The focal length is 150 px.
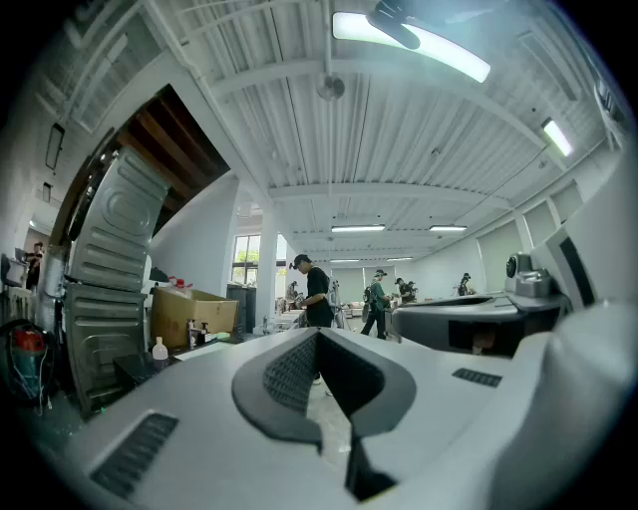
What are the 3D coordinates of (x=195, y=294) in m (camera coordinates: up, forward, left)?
(-0.405, 1.310, 1.281)

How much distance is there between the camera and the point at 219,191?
177.3 centimetres

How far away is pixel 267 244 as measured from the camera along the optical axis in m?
2.473

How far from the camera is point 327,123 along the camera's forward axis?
4.348ft

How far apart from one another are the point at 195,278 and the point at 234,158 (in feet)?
4.774

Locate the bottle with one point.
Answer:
[159,348]

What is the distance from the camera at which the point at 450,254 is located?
156.91 inches

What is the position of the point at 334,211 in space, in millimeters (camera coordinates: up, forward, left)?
(961, 3177, -358)

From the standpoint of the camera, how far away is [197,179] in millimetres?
1512

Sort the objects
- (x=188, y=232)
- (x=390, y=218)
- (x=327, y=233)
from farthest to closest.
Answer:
(x=327, y=233) → (x=390, y=218) → (x=188, y=232)

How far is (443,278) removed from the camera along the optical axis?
3.965 m

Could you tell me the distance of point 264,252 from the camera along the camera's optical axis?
7.984 ft

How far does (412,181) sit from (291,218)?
2.602m

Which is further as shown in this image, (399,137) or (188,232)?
(188,232)

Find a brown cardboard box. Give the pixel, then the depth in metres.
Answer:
(193, 314), 0.815 metres

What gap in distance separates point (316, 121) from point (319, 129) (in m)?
0.119

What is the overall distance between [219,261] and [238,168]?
45.56 inches

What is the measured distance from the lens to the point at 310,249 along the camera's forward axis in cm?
464.6

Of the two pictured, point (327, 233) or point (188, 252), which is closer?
point (188, 252)
